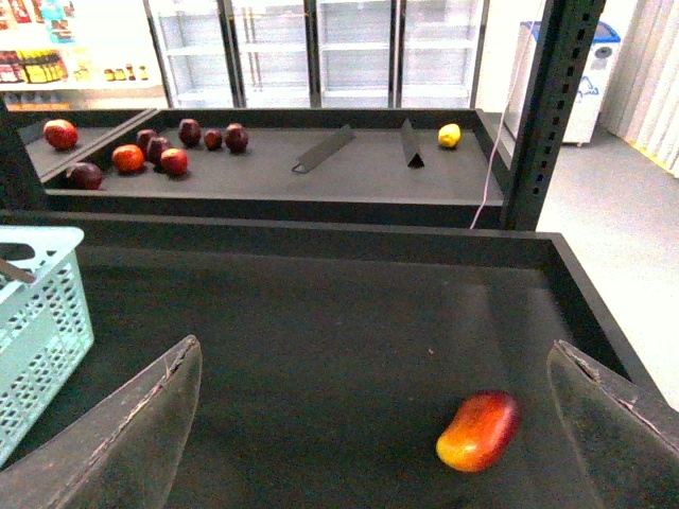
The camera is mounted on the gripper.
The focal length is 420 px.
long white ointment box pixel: no long white ointment box in this image
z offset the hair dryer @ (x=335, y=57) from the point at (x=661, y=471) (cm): not in frame
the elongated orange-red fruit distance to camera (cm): 46
